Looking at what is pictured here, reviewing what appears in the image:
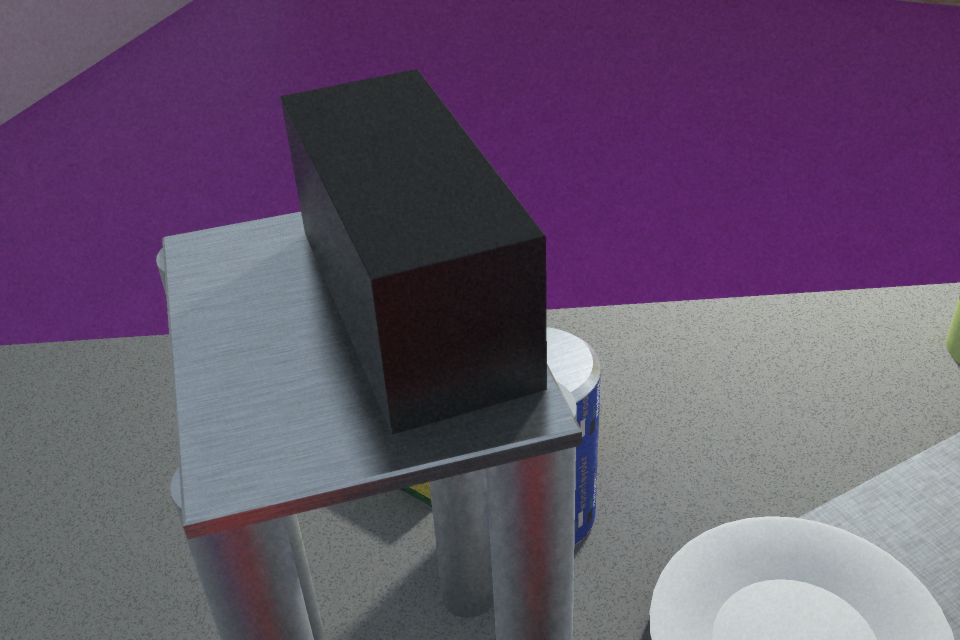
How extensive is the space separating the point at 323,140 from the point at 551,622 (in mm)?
189

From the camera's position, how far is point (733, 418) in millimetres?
681

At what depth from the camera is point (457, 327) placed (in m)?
0.30

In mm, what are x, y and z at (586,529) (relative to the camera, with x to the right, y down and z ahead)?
(62, 121, 602)

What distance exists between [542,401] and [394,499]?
0.33 m

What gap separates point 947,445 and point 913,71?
249.4 cm

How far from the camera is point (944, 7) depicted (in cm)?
317.9

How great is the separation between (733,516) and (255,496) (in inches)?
15.22

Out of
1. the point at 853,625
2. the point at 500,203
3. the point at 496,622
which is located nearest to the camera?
the point at 500,203

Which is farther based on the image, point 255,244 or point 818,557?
point 818,557

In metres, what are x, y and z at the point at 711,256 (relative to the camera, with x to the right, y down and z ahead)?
(0.494, -0.136, 2.219)

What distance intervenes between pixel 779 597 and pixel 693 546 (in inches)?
2.06

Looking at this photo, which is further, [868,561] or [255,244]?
[868,561]

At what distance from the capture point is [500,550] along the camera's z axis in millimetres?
357

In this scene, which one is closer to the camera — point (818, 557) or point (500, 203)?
point (500, 203)

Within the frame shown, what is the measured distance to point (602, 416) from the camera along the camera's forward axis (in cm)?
68.8

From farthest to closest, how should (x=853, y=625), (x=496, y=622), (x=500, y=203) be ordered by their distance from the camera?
(x=853, y=625) > (x=496, y=622) > (x=500, y=203)

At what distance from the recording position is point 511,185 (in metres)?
2.48

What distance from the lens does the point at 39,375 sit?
0.75 metres

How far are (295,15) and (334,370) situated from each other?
10.587 ft

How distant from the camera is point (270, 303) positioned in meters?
0.38

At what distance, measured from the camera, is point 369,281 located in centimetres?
28.6

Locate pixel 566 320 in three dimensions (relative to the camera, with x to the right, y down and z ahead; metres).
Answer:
(0.064, 0.000, 0.769)
